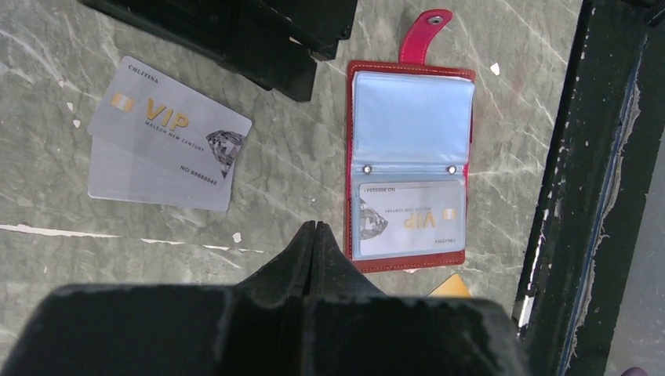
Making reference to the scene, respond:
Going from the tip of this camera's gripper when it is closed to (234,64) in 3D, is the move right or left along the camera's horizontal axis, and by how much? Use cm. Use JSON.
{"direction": "left", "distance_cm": 3.2}

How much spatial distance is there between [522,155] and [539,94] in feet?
0.179

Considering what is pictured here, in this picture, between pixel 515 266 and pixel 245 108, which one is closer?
pixel 245 108

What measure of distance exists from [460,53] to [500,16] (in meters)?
0.048

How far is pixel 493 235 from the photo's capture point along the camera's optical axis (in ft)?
0.973

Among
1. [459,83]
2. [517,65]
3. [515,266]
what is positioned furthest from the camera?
[515,266]

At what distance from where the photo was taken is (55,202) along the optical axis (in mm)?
209

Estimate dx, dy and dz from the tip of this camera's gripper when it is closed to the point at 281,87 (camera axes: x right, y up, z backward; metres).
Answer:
(-0.017, 0.065, -0.008)

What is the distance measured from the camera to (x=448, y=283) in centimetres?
29.0

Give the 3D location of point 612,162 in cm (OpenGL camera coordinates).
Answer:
(26.5, 2.6, -31.7)

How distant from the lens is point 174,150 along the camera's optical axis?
0.717ft

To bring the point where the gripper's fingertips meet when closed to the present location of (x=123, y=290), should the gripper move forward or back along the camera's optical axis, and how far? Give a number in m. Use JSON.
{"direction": "back", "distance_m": 0.115}

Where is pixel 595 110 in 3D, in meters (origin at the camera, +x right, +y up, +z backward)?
(0.242, 0.073, -0.307)

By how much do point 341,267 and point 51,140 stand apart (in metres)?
0.213

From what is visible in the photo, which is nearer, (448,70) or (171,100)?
(171,100)

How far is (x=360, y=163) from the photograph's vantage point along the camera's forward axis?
25.1 centimetres

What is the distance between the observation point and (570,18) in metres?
0.290

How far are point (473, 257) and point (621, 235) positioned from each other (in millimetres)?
166

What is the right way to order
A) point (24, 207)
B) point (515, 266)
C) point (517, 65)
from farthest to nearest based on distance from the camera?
point (515, 266) → point (517, 65) → point (24, 207)

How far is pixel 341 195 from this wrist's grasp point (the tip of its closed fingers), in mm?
109

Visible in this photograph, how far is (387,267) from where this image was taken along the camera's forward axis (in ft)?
0.871

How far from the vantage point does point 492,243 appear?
11.71 inches

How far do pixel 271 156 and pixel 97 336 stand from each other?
0.213 meters

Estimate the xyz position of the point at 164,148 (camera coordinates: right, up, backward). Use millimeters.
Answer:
(-108, 27, -217)

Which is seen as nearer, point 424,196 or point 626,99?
point 424,196

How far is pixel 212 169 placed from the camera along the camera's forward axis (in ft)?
0.742

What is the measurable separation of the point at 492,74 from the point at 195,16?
24.3 cm
